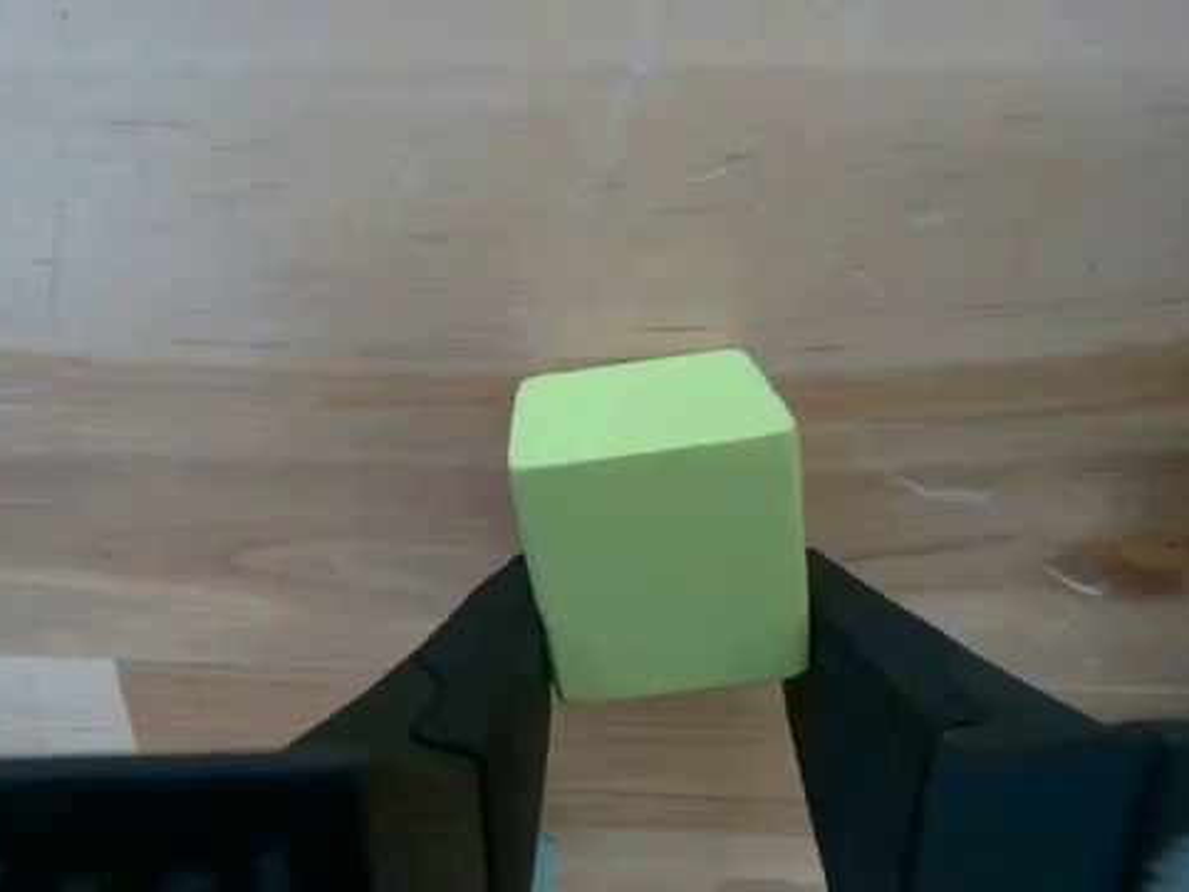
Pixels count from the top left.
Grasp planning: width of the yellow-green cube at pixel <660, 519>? 0.030 m
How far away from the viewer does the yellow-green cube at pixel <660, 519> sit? 0.084 m
